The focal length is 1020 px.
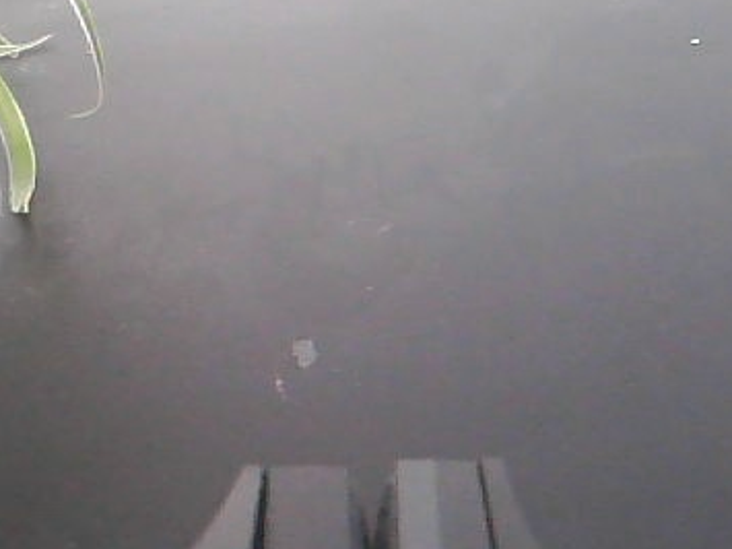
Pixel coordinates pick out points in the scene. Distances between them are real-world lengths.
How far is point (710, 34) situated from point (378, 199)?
201mm

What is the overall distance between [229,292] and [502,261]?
103mm

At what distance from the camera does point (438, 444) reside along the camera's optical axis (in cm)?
30.4

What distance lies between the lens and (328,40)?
570 mm

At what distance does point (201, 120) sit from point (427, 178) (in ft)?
0.455

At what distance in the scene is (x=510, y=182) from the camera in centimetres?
41.8

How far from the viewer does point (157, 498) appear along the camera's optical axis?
0.302 m

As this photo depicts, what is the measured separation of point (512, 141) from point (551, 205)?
57 millimetres

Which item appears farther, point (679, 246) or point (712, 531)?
point (679, 246)

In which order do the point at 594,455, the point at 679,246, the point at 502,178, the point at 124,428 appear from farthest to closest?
the point at 502,178 > the point at 679,246 > the point at 124,428 > the point at 594,455

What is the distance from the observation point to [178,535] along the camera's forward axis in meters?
0.290

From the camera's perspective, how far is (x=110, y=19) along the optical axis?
64.2cm

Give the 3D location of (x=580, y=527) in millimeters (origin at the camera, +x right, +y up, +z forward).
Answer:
(57, -67, 270)

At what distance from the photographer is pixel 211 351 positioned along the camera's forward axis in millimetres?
357

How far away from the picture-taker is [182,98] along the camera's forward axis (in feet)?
1.755

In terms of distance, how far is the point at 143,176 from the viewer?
46.9 centimetres

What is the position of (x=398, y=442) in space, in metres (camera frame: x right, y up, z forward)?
(0.010, -0.051, 0.306)

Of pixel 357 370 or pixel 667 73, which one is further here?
pixel 667 73

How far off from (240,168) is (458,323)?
0.159 meters

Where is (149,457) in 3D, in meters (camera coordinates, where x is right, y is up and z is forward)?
(-0.067, -0.057, 0.317)

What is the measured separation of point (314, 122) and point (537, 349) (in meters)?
0.204

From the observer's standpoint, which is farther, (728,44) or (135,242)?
(728,44)

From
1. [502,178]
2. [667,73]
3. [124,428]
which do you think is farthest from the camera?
[667,73]
